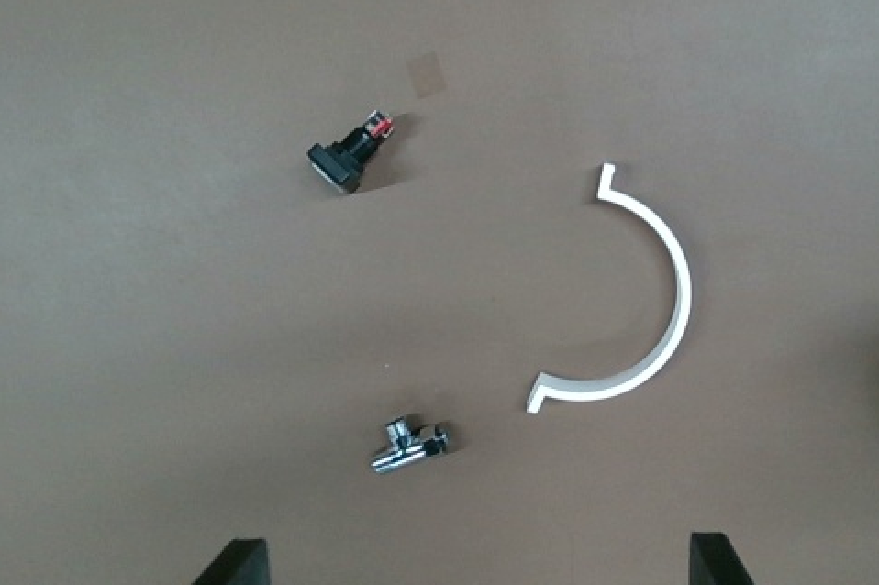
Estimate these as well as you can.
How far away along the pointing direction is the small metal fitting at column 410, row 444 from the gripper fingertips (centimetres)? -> 38.3 cm
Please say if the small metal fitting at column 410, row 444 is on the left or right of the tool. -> Left
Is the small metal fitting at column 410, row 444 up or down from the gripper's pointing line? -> Down
